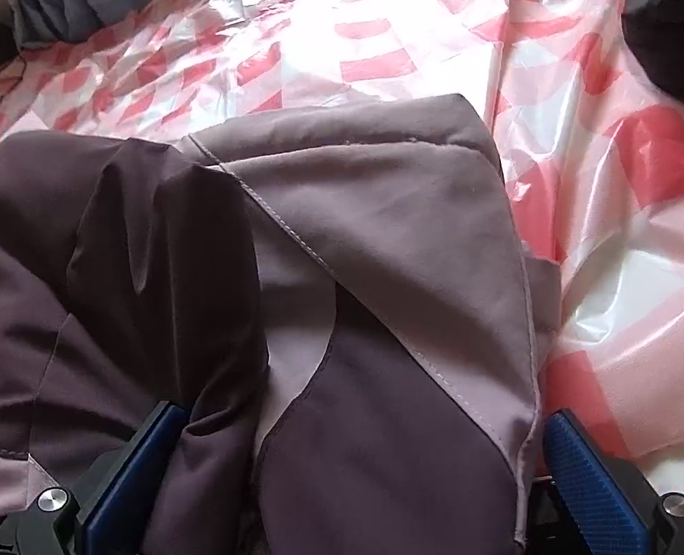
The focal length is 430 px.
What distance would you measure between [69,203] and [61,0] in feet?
3.509

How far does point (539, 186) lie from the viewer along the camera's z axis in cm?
21.1

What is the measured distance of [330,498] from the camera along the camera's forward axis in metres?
0.113

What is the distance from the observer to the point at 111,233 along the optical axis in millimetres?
157

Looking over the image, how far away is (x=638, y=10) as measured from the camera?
0.584 ft

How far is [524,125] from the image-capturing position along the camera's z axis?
9.46 inches

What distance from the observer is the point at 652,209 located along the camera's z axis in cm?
17.5

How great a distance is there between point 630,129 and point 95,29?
1.173 metres

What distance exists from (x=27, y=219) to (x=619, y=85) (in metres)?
0.357

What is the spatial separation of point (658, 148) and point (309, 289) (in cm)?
20.5

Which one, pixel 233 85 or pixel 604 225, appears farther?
pixel 233 85

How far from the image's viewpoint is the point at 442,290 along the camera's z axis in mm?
135

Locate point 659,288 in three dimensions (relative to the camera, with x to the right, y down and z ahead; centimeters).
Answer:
(13.7, 0.3, 15.2)

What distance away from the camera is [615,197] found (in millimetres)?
189

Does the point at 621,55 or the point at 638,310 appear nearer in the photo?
the point at 638,310

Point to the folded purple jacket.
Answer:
[368,269]

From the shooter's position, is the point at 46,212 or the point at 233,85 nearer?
the point at 46,212

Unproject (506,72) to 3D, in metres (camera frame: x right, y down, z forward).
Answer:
(0.121, -0.156, 0.283)
